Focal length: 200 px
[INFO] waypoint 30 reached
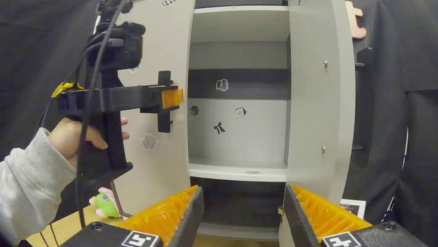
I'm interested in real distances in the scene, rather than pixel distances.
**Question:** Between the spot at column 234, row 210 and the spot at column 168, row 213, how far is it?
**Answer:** 613 mm

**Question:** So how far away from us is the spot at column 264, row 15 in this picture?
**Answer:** 403 mm

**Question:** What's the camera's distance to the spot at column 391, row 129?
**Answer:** 757 mm

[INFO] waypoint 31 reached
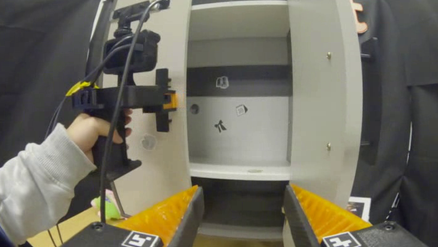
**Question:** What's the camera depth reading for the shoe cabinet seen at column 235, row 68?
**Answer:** 660 mm

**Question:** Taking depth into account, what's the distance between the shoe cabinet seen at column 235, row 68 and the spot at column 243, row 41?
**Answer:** 116 mm

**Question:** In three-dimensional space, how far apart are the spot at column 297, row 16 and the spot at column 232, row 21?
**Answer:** 240 mm

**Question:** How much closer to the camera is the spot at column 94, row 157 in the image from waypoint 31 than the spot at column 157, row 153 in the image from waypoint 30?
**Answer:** 247 mm

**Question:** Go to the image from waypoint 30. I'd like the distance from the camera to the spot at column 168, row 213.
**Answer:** 115 mm

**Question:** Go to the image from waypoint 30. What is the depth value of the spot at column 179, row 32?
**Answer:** 410 mm

